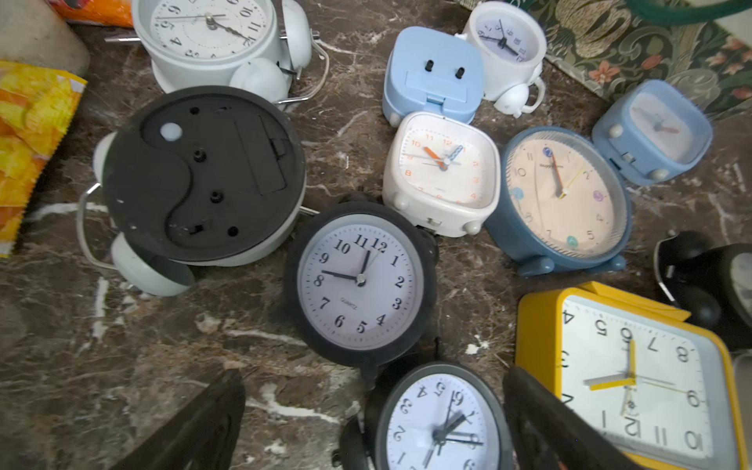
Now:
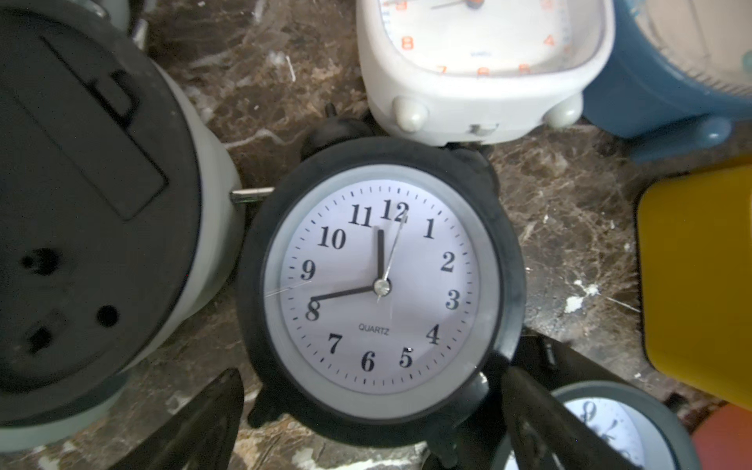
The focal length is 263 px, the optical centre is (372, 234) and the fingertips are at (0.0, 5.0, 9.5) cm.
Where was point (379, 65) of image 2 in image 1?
[392, 176]
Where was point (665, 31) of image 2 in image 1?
[524, 210]
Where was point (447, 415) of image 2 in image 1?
[373, 360]
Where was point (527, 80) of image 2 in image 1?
[457, 206]
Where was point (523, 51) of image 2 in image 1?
[460, 196]
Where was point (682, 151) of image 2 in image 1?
[536, 274]
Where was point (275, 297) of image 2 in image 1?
[304, 263]
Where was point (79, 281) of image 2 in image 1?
[228, 211]
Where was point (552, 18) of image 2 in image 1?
[476, 187]
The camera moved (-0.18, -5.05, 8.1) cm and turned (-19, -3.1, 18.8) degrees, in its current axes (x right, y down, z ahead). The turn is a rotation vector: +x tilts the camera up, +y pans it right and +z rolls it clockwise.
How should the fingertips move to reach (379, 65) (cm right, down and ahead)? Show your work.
Match in image 1: (392, 176)
Lens distortion: small
Corrected for the turn = (392, 176) rotated by (19, 3.1, -18.8) degrees = (372, 68)
Shift in x = 372 − 379 = -7 px, too small to triangulate
Depth by eye ≈ 9.2 cm
Right of the camera ≈ 0.2 cm
Down from the camera ≈ -5.6 cm
From the fingertips = (right, down, depth) − fingertips = (0.2, -5.6, 9.2) − (0.0, 5.0, 9.5) = (0.2, -10.6, -0.3) cm
Between the fingers? no
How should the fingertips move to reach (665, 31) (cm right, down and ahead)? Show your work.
Match in image 1: (524, 210)
Lens distortion: small
Corrected for the turn = (524, 210) rotated by (19, 3.1, -18.8) degrees = (531, 53)
Shift in x = 531 − 665 = -134 px
Pixels from centre = 531 − 372 = 159 px
Depth = (focal length × move right − pixels from centre × move ahead) / shift = (263 × (-0.18) − 159 × 8.1) / (-134) = (-47.34 − 1287.9) / (-134) = -1335.24 / (-134) = 10.0 cm
Right of the camera ≈ 11.2 cm
Down from the camera ≈ -7.3 cm
From the fingertips = (right, down, depth) − fingertips = (11.2, -7.3, 10.0) − (0.0, 5.0, 9.5) = (11.2, -12.3, 0.5) cm
Between the fingers? no
